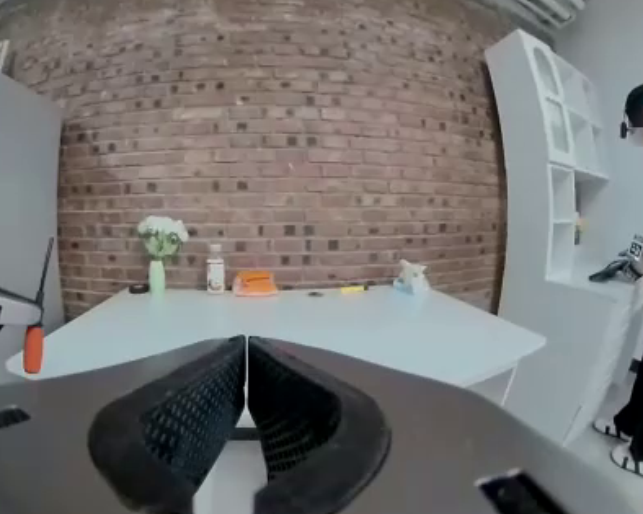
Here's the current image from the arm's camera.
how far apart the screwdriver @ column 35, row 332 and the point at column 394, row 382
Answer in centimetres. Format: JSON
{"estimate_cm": 33.2}
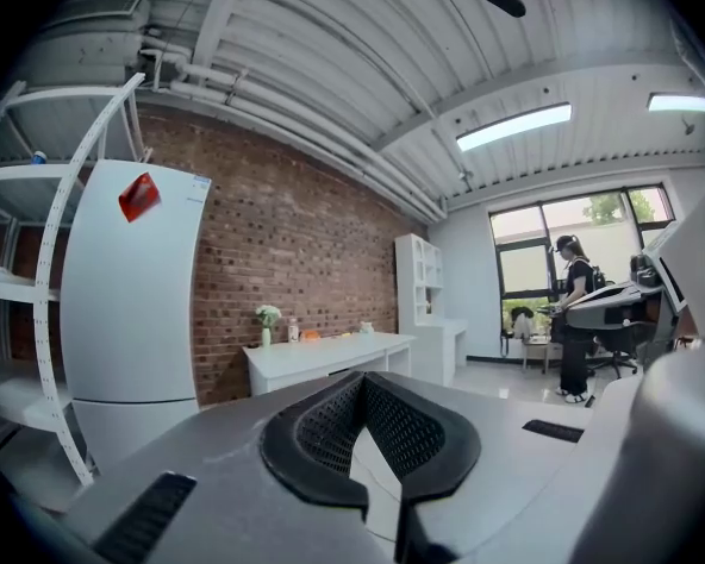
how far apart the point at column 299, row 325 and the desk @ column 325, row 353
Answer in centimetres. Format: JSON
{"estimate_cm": 48.6}
